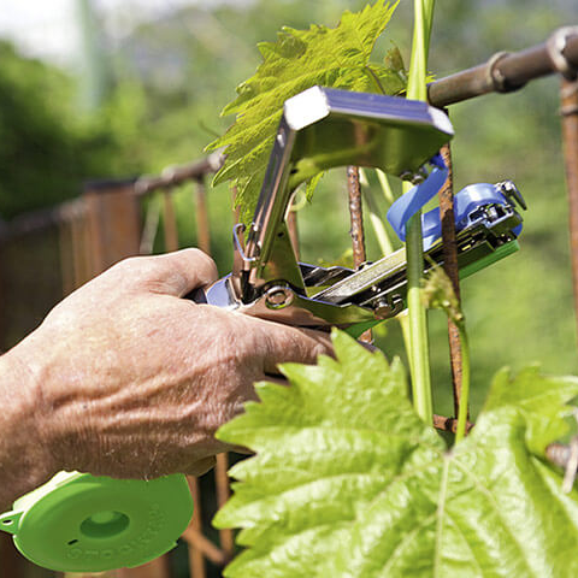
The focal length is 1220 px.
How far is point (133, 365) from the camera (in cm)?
55.2
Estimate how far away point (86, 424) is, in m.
0.57
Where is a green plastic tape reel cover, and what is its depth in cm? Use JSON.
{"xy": [98, 520], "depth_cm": 62.1}
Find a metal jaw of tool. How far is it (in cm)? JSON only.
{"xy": [317, 152], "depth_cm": 46.9}
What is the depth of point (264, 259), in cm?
51.2
